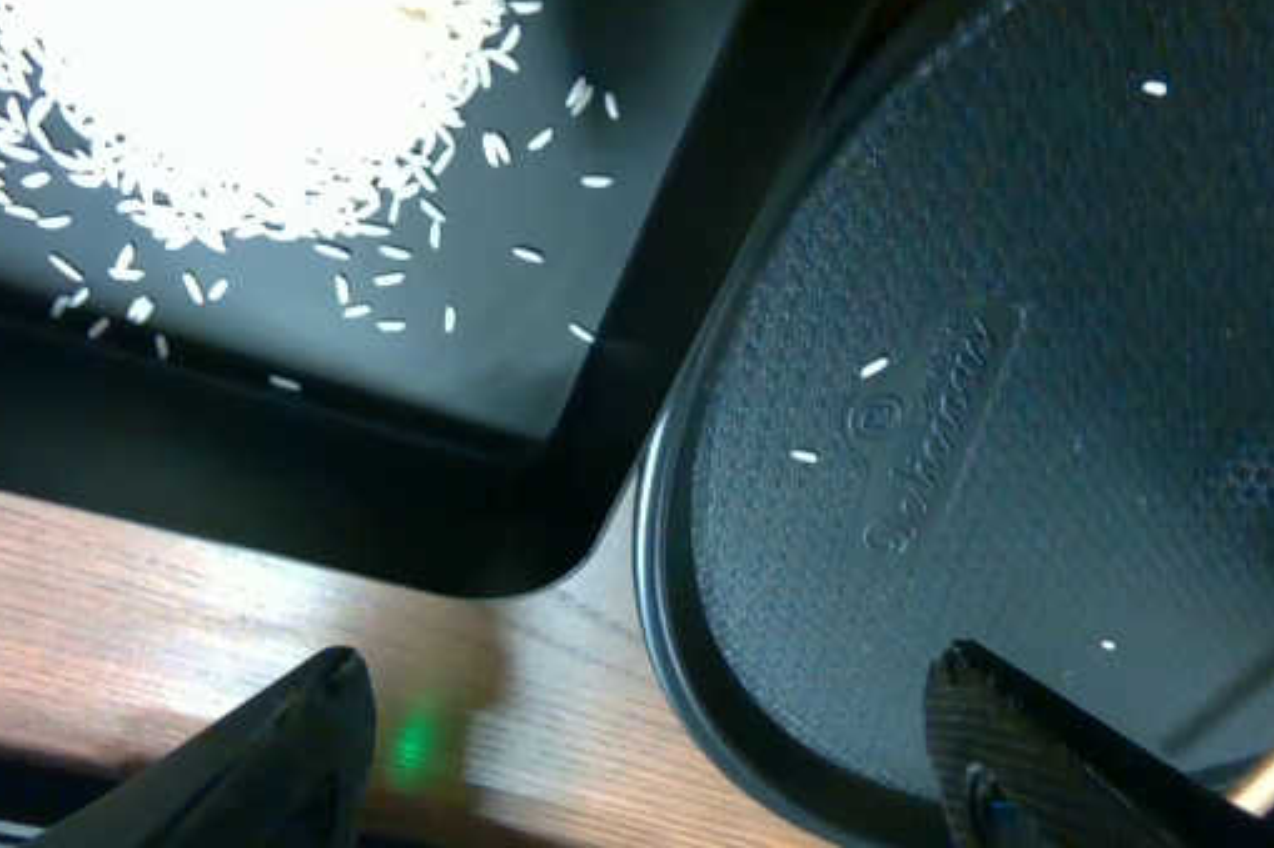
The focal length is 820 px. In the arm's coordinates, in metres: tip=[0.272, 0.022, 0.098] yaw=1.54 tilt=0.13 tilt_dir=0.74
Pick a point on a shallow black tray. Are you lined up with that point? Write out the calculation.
Shallow black tray: pixel (426, 474)
Spot straight below the gripper: (607, 304)
Error right in the picture ≈ -0.046 m
Error up in the picture ≈ -0.042 m
Picture right, in the arm's axes = (cos(yaw), sin(yaw)) = (cos(1.54), sin(1.54)) = (0.031, 1.000)
Picture up, in the arm's axes = (-sin(yaw), cos(yaw)) = (-1.000, 0.031)
Move = error right × picture right + error up × picture up = -0.046 × (0.031, 1.000) + (-0.042) × (-1.000, 0.031) = (0.041, -0.047) m
New position = tip + move = (0.272, 0.022) + (0.041, -0.047) = (0.313, -0.025) m
Length of the move = √(0.041² + (-0.047)²) = 0.062 m
Lined up (within 0.02 m)? 0.062 ≥ 0.02, so no
